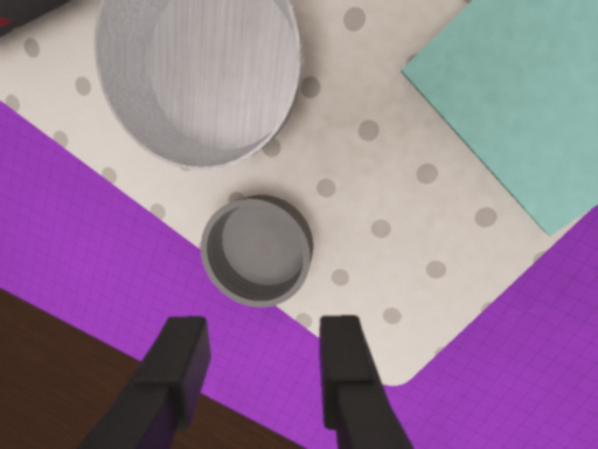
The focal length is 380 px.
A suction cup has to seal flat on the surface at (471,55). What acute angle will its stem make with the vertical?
around 0°
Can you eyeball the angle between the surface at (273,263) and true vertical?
around 90°
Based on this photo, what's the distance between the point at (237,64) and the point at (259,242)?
around 9.2 cm
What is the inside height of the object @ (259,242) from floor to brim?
around 1.7 cm
